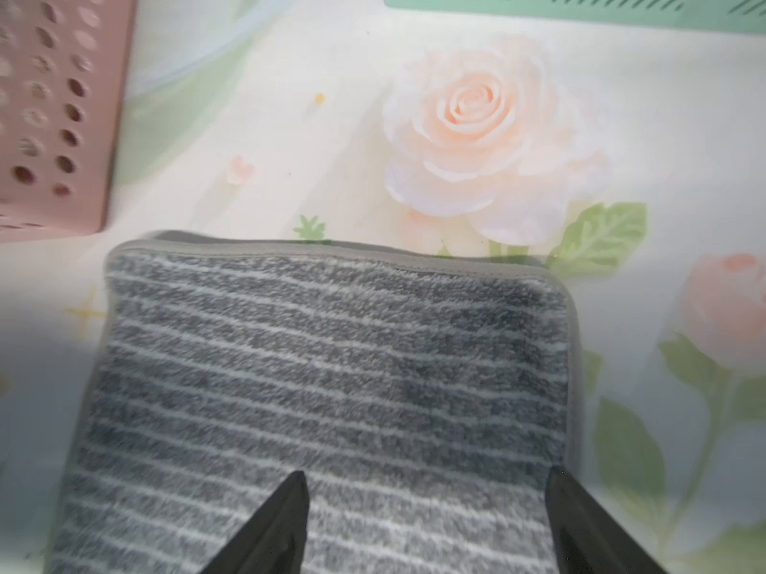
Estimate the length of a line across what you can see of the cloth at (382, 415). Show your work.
True size ≈ 25.7 cm
Opposite edges: (83, 406), (581, 421)
Size in the image = sqrt((581 - 83)^2 + (421 - 406)^2) = 498 px
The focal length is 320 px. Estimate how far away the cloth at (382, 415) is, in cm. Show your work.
Depth = focal length * true size / size in the image = 320 * 25.7 / 498 = 16.5 cm
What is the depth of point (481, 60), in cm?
17.3
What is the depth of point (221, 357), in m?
0.167
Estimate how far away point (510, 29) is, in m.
0.173
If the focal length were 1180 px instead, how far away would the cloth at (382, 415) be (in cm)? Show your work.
Depth = focal length * true size / size in the image = 1180 * 25.7 / 498 = 60.9 cm
